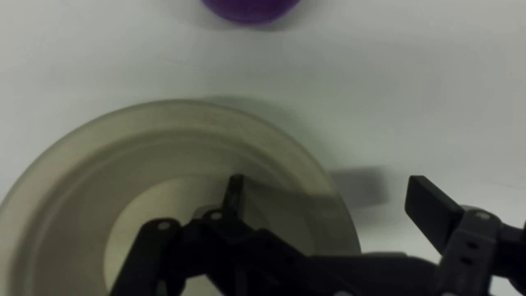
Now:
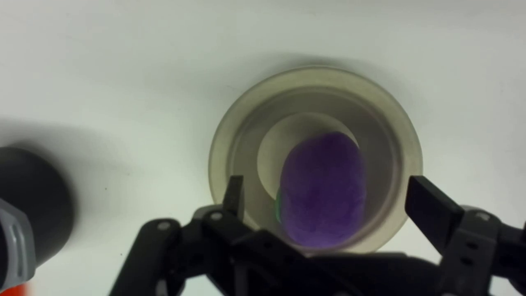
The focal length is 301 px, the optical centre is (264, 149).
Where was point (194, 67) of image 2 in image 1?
[105, 35]
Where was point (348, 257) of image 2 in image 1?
on the gripper
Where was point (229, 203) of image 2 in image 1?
on the gripper
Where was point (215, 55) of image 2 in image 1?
[135, 16]
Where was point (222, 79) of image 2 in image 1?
[150, 49]
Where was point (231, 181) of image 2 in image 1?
on the gripper
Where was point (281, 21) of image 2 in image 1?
out of view
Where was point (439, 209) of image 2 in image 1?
on the gripper
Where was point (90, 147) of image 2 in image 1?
out of view
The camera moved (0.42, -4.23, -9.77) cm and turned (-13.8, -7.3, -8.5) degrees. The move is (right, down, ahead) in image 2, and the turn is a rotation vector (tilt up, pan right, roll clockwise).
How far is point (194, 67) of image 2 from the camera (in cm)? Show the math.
Same point in image 1: (105, 35)
Lens distortion: small
Corrected for the turn = (105, 35) rotated by (13.8, 7.3, 8.5) degrees = (158, -71)
Parallax in y = -71 − 67 = -138 px
Pixels from centre = -71 − 149 = -220 px
Depth = (focal length × move down − pixels from centre × move ahead) ÷ parallax = (301 × (-4.23) − (-220) × (-9.77)) ÷ (-138) = (-1273.23 − 2149.4) ÷ (-138) = -3422.63 ÷ (-138) = 24.8 cm
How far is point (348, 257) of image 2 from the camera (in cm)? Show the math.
Same point in image 1: it moves with the camera, so can't triangulate
Estimated depth ≈ 9.7 cm
